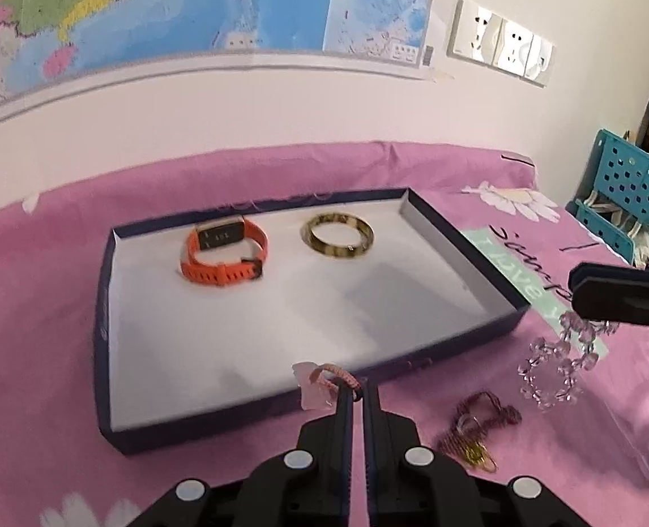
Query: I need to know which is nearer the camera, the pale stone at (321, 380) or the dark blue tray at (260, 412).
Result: The pale stone
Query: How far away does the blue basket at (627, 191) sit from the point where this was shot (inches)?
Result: Roughly 24.2 in
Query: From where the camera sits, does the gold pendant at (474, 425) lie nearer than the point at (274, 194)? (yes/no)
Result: Yes
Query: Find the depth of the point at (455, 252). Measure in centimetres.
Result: Roughly 31.1 cm
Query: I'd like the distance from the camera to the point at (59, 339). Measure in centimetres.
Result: Roughly 20.0 cm
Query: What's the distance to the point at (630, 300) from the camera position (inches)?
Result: Roughly 3.9 in
